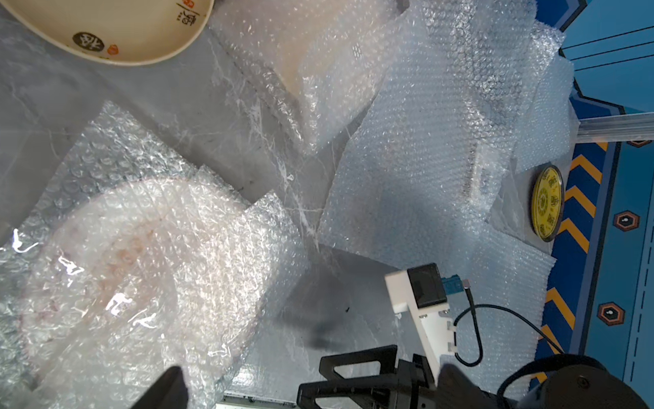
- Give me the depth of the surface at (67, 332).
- 21.0 centimeters.
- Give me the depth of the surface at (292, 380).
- 36.1 centimeters.
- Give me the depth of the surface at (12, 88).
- 20.4 centimeters.
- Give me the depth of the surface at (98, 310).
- 21.7 centimeters.
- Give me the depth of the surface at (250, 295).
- 28.6 centimeters.
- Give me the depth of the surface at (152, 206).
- 24.9 centimeters.
